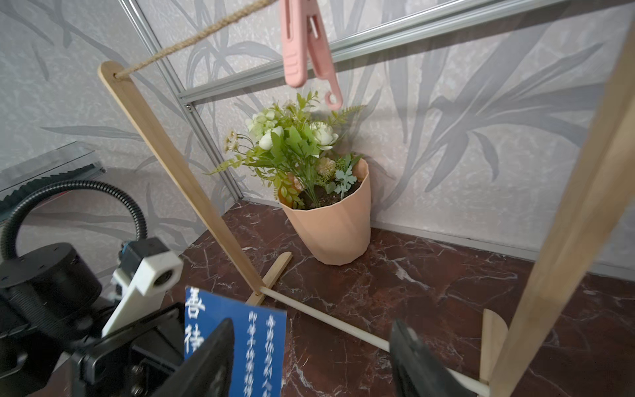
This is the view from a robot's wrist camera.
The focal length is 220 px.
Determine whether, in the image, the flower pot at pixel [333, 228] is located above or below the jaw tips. Above.
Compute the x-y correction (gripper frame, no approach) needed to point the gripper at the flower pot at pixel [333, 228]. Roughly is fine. Right by 4 centimeters, down by 15 centimeters.
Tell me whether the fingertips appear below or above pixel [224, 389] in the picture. Above.
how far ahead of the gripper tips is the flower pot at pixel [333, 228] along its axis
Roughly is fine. About 30 centimeters.
